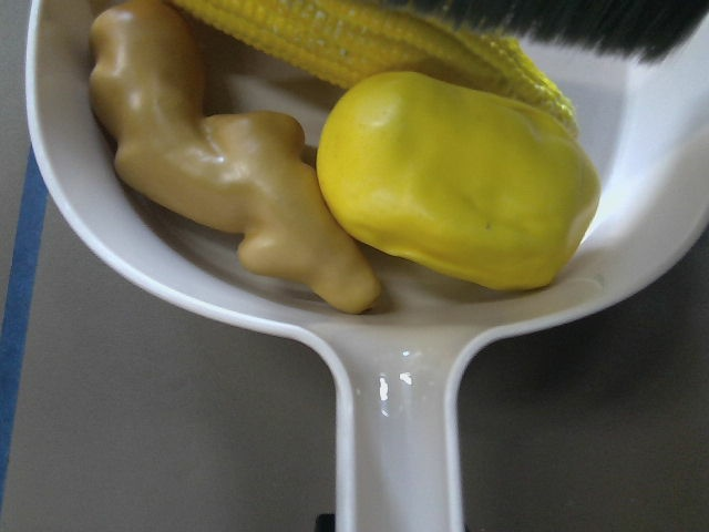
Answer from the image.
Range to the surface at x=578, y=92 (inches)? Number only. Answer: 8.3
Range to the surface at x=451, y=388 (inches)? Number only. Answer: 5.0
Range to the surface at x=304, y=160 (inches)? Number only. Answer: 7.3
